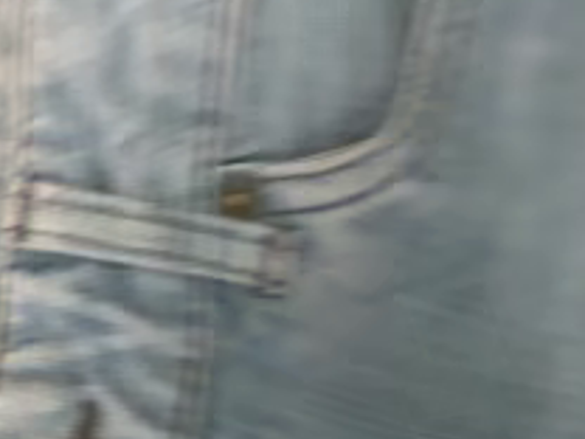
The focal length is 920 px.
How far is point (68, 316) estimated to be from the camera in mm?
153

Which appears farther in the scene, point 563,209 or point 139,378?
point 563,209

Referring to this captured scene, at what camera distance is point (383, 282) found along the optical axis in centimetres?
17.6

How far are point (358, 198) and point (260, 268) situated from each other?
2.4cm

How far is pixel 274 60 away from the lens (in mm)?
175

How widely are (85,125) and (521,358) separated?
9.6cm

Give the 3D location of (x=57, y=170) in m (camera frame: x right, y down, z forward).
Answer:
(-0.042, -0.009, 0.160)

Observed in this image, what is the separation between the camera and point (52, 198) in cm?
15.9

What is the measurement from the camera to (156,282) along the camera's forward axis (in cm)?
15.9

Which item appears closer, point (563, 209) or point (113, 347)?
point (113, 347)

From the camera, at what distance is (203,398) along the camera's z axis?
6.27 inches

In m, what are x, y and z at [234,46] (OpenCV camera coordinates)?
(-0.011, -0.032, 0.172)

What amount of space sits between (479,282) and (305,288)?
0.121 ft

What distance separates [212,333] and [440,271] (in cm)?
4.8

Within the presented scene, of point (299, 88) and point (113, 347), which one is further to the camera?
point (299, 88)

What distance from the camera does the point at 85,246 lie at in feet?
0.518

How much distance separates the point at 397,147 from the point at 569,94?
0.141 feet

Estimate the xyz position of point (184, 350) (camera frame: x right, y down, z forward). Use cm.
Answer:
(-1.9, 2.3, 15.9)

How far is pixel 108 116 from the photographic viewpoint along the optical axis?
162 mm

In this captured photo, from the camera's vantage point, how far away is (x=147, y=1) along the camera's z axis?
6.56 inches

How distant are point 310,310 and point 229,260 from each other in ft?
0.060
